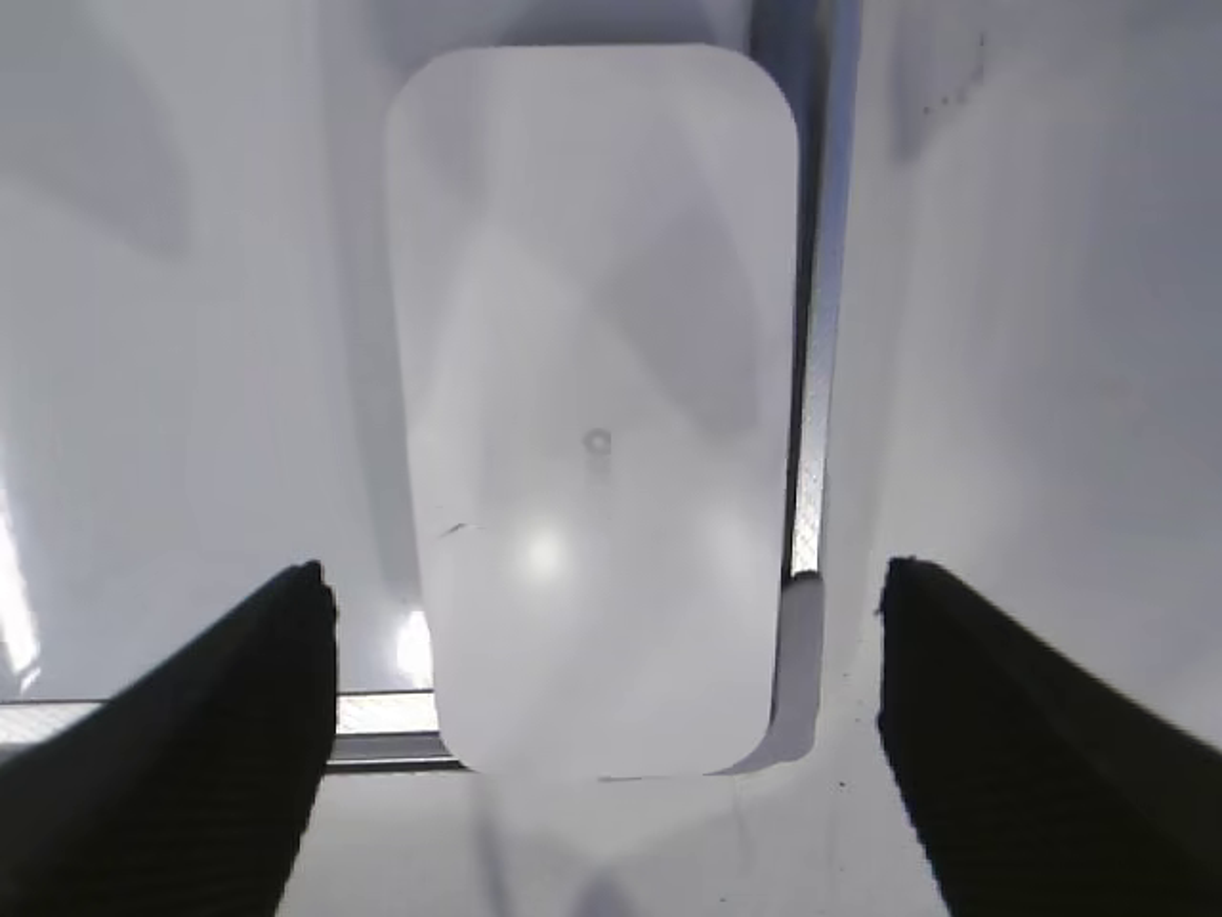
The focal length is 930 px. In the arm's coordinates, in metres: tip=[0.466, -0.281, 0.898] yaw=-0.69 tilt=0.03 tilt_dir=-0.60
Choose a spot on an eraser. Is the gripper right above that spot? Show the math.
Eraser: pixel (596, 402)
Going straight down, the gripper lands at: (594, 481)
Error right in the image ≈ 0.001 m
Error up in the image ≈ 0.013 m
Image right, in the arm's axes = (cos(yaw), sin(yaw)) = (cos(-0.69), sin(-0.69)) = (0.771, -0.637)
Image up, in the arm's axes = (-sin(yaw), cos(yaw)) = (0.637, 0.771)
Move = error right · image right + error up · image up = 0.001 · (0.771, -0.637) + 0.013 · (0.637, 0.771) = (0.009, 0.009) m
New position = tip + move = (0.466, -0.281) + (0.009, 0.009) = (0.475, -0.272) m
Length of the move = √(0.009² + 0.009²) = 0.013 m
Lined up (within 0.02 m)? 0.013 < 0.02, so yes
